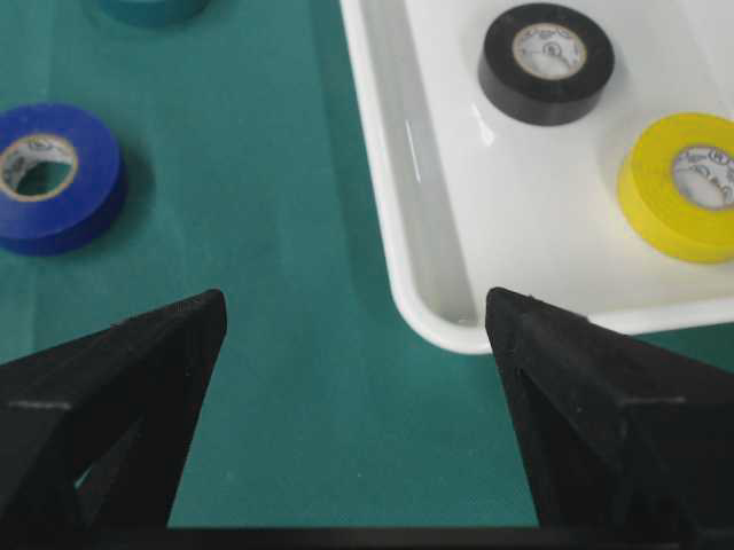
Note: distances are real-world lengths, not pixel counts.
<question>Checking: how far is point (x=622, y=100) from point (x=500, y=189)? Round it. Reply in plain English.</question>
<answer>Between point (x=622, y=100) and point (x=500, y=189), the distance is 4 inches.</answer>
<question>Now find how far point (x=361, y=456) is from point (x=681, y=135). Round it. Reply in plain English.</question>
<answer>A straight line from point (x=681, y=135) to point (x=361, y=456) would be 9 inches long.</answer>
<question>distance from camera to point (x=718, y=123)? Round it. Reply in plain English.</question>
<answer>Along the camera's viewing axis, point (x=718, y=123) is 14 inches out.</answer>
